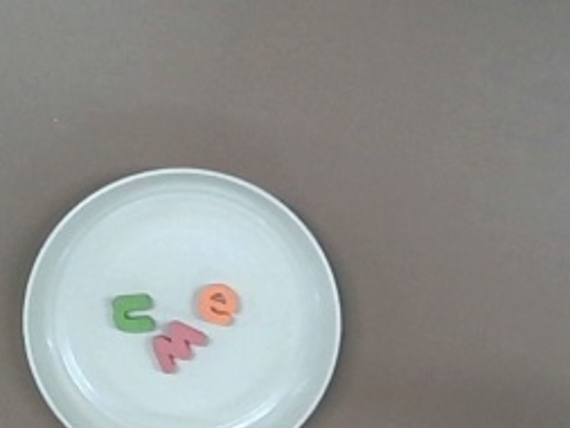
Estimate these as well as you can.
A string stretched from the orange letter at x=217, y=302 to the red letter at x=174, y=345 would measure 0.04 m.
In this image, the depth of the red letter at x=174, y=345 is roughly 0.57 m.
